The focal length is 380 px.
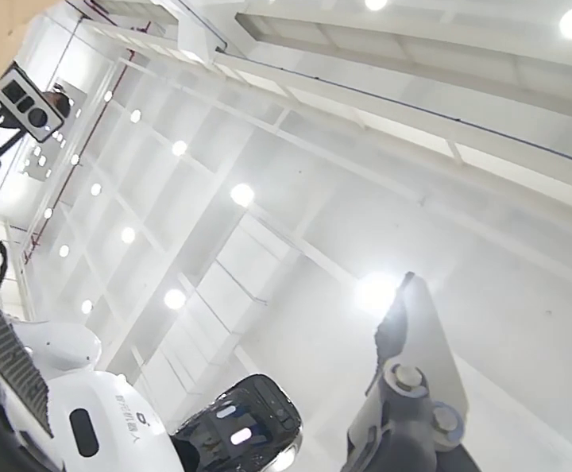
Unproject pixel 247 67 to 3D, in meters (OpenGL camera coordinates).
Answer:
(-0.591, 2.572, -5.957)

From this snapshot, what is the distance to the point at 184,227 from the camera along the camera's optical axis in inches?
243.04

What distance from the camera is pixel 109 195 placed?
23.450ft

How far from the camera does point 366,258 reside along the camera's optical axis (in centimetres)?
497.6

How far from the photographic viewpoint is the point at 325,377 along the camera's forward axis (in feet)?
15.756

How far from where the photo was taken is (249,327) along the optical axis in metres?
5.464

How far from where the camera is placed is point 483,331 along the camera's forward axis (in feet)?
13.046

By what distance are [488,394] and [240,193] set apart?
4.075 meters

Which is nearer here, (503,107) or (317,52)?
(503,107)

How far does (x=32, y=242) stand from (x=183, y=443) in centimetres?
877.6

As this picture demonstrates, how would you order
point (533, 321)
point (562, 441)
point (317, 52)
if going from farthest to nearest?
point (317, 52), point (533, 321), point (562, 441)

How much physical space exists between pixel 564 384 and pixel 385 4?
4313 mm

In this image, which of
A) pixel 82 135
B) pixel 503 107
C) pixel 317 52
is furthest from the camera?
pixel 82 135

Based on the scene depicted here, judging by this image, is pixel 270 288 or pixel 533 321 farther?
pixel 270 288

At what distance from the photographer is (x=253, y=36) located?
6.758 metres

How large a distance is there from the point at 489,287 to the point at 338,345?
177.1 centimetres

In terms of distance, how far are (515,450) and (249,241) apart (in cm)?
384.5

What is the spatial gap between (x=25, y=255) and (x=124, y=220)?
9.430 ft

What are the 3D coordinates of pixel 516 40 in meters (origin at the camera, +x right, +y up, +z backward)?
(2.188, 1.858, -4.042)

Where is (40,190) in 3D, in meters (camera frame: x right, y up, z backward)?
(-5.203, 1.021, -7.403)

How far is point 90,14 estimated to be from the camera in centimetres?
726.4

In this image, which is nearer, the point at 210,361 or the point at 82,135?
the point at 210,361

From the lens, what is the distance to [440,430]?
0.086 m
